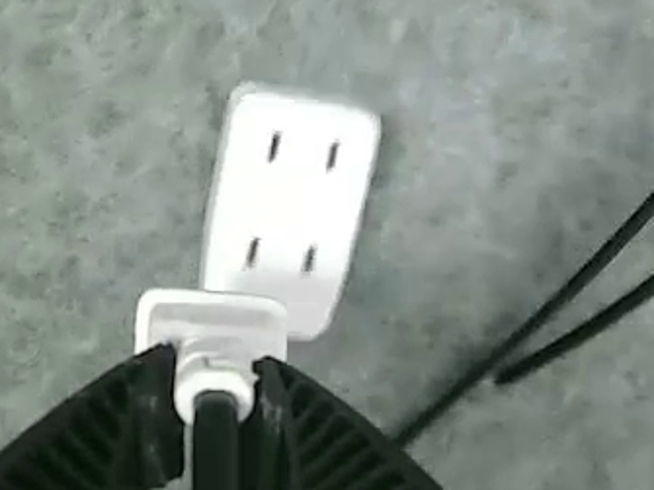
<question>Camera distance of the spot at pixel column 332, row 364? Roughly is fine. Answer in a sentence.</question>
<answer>The depth is 22 centimetres.</answer>
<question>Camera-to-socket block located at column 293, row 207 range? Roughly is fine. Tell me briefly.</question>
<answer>Approximately 18 centimetres.</answer>
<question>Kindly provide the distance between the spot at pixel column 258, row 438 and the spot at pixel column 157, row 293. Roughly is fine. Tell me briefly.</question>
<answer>About 4 centimetres.</answer>
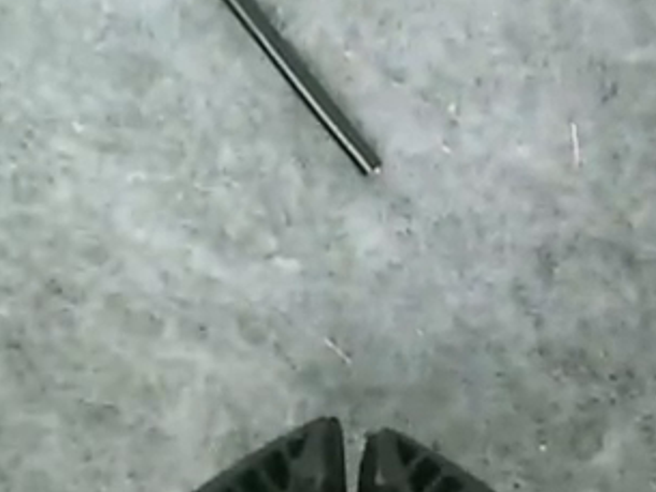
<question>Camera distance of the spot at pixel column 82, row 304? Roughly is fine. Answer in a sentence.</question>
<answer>The depth is 14 centimetres.</answer>
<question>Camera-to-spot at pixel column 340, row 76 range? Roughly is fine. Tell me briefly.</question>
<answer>Approximately 14 centimetres.</answer>
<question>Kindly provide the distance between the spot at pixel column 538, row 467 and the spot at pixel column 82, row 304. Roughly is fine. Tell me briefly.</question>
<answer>About 7 centimetres.</answer>
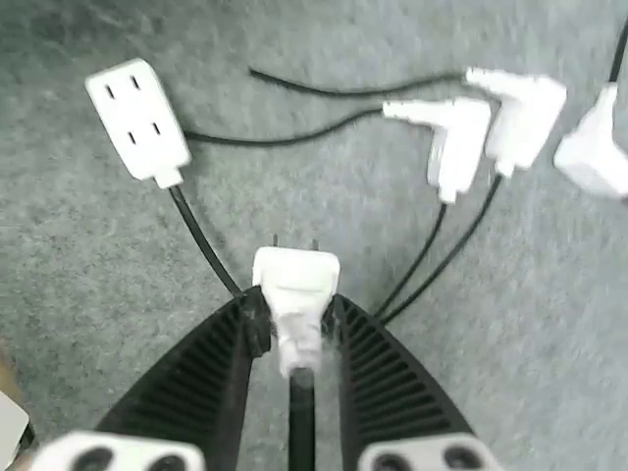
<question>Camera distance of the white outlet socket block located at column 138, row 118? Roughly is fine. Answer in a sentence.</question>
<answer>The depth is 20 centimetres.</answer>
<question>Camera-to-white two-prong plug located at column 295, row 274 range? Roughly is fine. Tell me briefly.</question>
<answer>Approximately 13 centimetres.</answer>
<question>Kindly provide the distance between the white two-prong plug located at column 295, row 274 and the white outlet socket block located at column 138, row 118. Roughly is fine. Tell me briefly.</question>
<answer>About 12 centimetres.</answer>
